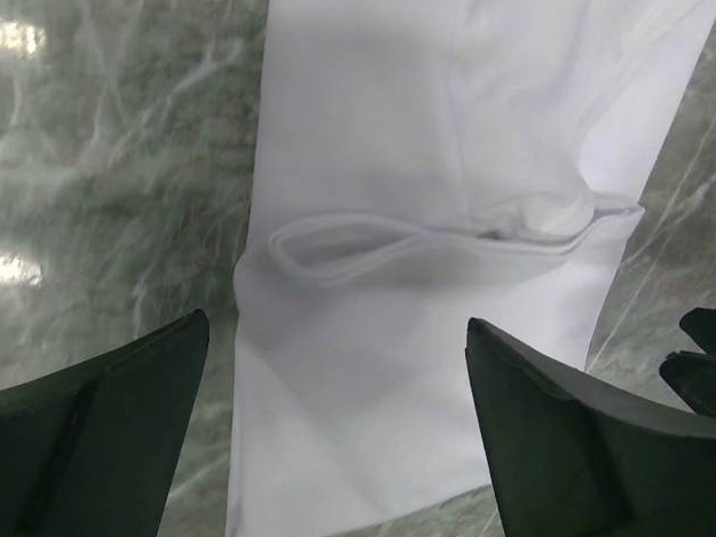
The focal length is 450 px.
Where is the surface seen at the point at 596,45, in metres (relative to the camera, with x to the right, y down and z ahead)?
(0.113, -0.106, 0.212)

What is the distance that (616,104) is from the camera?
233 millimetres

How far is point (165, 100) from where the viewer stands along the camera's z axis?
5.57 inches

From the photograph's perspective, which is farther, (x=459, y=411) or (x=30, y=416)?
(x=459, y=411)

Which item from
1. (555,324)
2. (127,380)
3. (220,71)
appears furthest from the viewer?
(555,324)

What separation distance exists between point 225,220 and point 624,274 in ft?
0.857

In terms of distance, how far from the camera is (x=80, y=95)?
0.430 feet

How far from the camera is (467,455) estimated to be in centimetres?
26.2

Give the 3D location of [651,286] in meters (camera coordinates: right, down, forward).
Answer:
(0.208, 0.013, 0.316)

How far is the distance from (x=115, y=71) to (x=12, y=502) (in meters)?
0.117

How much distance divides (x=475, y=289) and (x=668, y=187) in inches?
6.21

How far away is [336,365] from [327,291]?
1.56 inches

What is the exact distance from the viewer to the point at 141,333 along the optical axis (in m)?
0.165

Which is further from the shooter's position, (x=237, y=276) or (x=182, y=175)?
(x=237, y=276)

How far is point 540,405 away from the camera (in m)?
0.089

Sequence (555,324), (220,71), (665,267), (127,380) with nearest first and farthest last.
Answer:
(127,380) < (220,71) < (555,324) < (665,267)

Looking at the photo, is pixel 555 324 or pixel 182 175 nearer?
pixel 182 175

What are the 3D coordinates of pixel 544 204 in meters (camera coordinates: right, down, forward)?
(0.094, -0.032, 0.226)

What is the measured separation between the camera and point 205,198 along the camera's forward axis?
158mm

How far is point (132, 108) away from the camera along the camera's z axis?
0.453 feet

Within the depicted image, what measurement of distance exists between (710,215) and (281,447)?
32.9 centimetres

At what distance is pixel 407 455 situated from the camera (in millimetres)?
246

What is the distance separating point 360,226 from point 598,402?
4.87 inches
